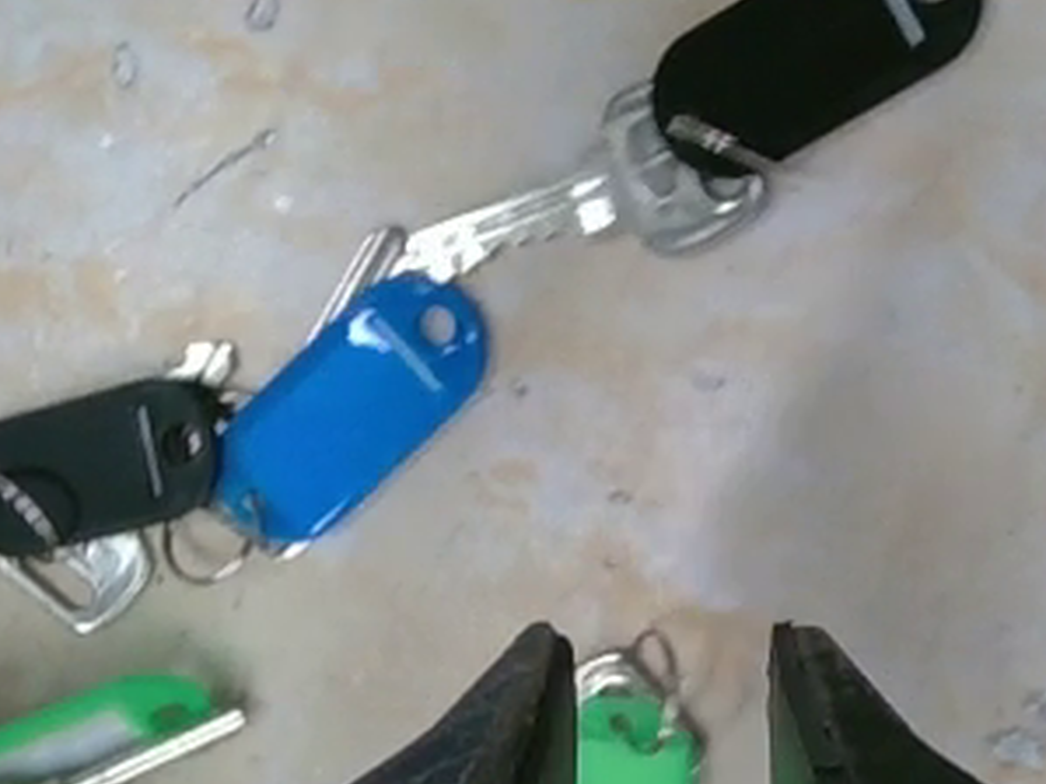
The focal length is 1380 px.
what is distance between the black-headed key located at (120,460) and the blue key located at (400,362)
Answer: Looks like 4.7 cm.
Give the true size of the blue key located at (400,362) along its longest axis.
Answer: around 5.0 cm
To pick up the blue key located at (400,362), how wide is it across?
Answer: Maybe 2.2 cm.
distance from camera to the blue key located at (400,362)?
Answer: 20.1 cm or so.
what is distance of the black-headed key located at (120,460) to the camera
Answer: It's about 20.7 cm away.
